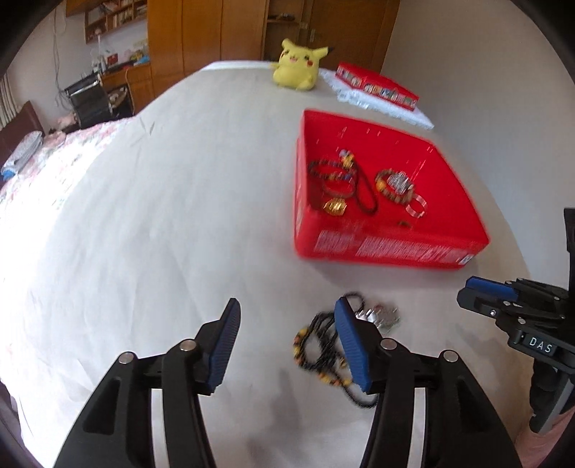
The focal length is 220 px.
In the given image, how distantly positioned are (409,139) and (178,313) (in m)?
0.429

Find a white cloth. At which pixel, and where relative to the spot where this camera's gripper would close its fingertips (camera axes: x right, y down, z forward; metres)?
[384, 107], offset (0.290, -0.449, 0.391)

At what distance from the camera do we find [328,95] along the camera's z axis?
0.540m

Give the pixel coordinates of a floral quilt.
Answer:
[43,169]

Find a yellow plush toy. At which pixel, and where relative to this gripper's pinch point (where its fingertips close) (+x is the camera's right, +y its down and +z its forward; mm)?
(297,67), offset (25, -517, 325)

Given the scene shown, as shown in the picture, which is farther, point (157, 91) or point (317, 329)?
point (157, 91)

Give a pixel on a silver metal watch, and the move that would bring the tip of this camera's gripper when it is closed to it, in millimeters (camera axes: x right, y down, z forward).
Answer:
[381,315], offset (88, 31, 56)

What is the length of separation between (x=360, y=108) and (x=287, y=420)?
686 millimetres

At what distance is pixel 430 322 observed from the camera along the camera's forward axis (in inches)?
7.89

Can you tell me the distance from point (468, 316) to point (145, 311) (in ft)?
1.232

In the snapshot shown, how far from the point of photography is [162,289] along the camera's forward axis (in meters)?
0.188

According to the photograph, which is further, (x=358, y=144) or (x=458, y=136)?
(x=458, y=136)

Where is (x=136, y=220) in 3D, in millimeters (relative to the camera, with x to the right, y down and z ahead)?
(-187, -31, 225)

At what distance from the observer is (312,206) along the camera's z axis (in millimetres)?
269

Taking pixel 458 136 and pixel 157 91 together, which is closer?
pixel 458 136

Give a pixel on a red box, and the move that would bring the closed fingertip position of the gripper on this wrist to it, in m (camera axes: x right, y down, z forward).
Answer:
(388, 248), offset (0.102, -0.031, 0.075)

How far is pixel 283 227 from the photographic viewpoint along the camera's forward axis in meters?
0.246

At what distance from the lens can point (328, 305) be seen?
0.202m

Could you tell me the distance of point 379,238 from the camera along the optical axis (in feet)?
0.627

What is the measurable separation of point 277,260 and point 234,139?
23.8 centimetres

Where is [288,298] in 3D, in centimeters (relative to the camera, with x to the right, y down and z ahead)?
(0.1, 5.0, 20.2)

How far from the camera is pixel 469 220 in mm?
233
